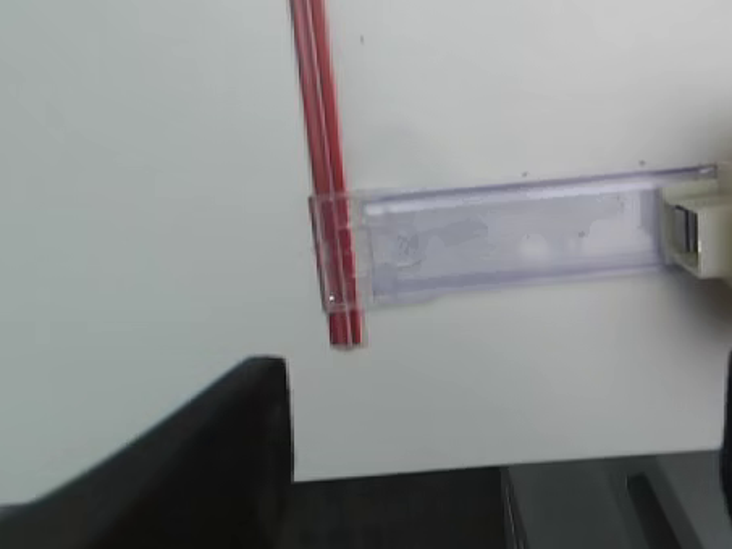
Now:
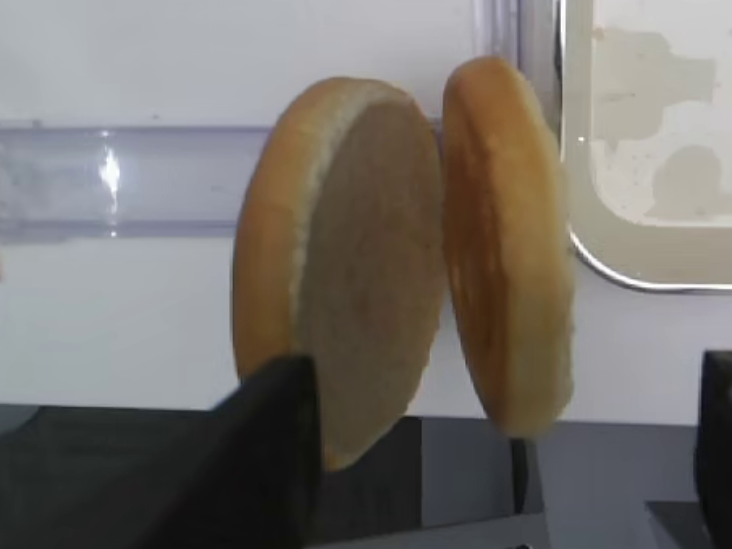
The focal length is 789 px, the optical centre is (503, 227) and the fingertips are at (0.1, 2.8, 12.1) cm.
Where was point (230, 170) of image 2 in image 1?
[596, 214]
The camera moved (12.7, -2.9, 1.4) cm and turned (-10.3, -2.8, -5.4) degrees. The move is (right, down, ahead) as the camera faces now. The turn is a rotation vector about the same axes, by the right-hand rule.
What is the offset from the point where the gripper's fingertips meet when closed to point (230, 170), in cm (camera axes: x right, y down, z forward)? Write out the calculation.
Match in image 1: (596, 214)
Lens distortion: small
Corrected for the turn = (596, 214) rotated by (10.3, 2.8, 5.4) degrees = (645, 81)
Disparity in x = 645 − 230 = 415 px
Pixels from centre = 645 − 503 = 142 px
Depth = (focal length × move right − pixels from centre × move ahead) ÷ disparity = (789 × 12.7 − 142 × 1.4) ÷ 415 = (10020.3 − 198.8) ÷ 415 = 9821.5 ÷ 415 = 23.7 cm
Right of the camera = (x − centre x) × depth ÷ focal length = (230 − 503) × 23.7 ÷ 789 = -8.2 cm
Down from the camera = (y − centre y) × depth ÷ focal length = (170 − 227) × 23.7 ÷ 789 = -1.7 cm
From the fingertips = (right, down, depth) − fingertips = (-8.2, -1.7, 23.7) − (0.1, 2.8, 12.1) = (-8.3, -4.5, 11.6) cm
Would closing now pinch that exact spot? no
